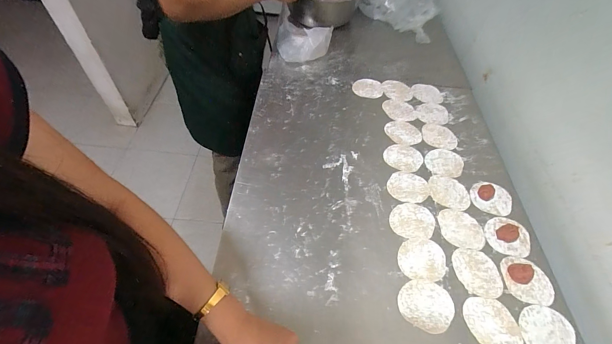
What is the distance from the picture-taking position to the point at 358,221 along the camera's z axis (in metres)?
0.558

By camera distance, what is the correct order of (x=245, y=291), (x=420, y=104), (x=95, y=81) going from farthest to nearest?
(x=95, y=81)
(x=420, y=104)
(x=245, y=291)

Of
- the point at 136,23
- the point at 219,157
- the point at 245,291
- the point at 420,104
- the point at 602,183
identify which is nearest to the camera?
the point at 245,291

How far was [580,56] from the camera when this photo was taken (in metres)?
0.676

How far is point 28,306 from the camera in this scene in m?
0.148

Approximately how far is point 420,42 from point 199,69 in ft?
2.351

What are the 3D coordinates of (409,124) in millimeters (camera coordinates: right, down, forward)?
(260, -119, 720)

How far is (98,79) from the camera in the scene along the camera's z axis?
1478 millimetres

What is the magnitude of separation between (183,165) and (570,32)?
1.635 meters

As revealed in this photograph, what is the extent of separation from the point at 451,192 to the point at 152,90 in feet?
5.119

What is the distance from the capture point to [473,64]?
877mm

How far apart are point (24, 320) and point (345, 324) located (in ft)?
1.317

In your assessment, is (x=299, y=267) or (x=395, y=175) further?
(x=395, y=175)

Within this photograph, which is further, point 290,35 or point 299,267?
point 290,35

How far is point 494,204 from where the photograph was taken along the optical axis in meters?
0.595

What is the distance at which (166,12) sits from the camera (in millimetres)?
697

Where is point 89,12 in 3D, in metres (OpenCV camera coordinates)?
(-0.955, -0.702, 1.268)

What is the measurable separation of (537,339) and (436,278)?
0.543 feet

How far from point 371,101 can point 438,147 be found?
0.679 feet

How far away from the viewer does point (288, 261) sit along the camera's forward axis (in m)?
0.505

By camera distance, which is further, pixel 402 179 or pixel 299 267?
pixel 402 179

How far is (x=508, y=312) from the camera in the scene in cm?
47.7

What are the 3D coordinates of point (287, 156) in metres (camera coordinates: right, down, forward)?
(-0.042, -0.034, 0.642)
